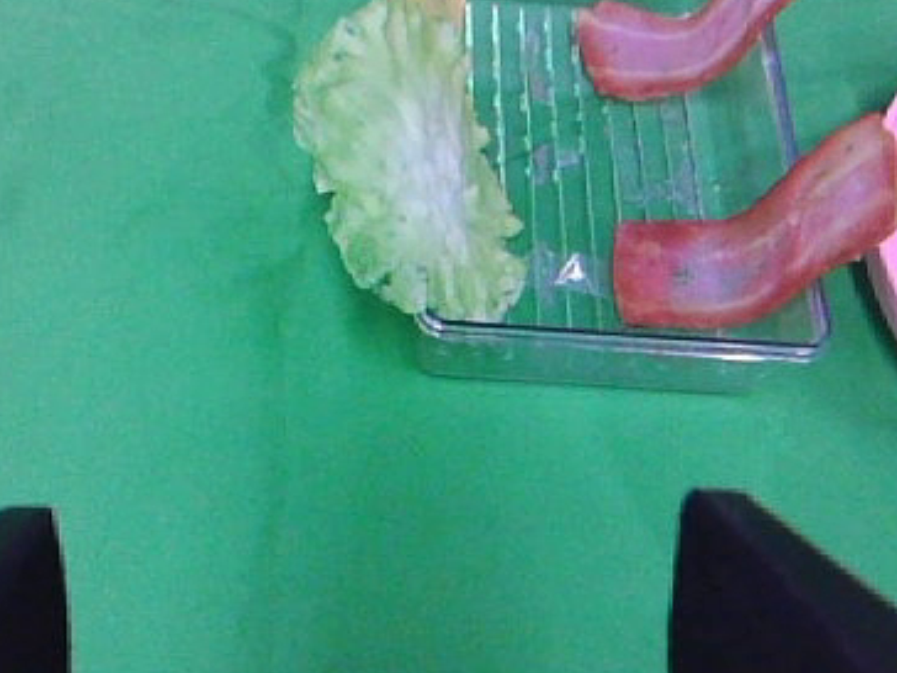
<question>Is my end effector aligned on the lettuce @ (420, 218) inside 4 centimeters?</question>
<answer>Nope.</answer>
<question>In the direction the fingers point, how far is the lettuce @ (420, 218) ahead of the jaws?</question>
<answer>26.5 centimeters.</answer>
